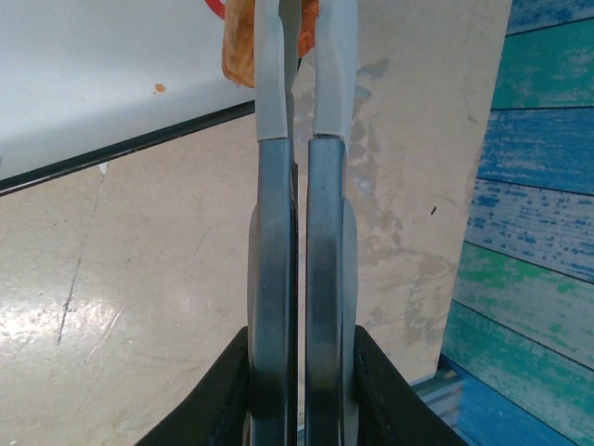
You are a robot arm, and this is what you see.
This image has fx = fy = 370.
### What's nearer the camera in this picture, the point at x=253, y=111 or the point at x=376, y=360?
the point at x=376, y=360

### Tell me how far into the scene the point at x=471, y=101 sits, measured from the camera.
Around 34.0 cm.

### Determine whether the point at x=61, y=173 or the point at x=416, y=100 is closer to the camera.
The point at x=61, y=173, I think.

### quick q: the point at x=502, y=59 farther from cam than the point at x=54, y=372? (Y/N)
Y

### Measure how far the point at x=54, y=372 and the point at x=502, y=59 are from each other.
Around 50.1 cm, point to point.

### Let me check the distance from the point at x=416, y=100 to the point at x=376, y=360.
approx 27.8 cm

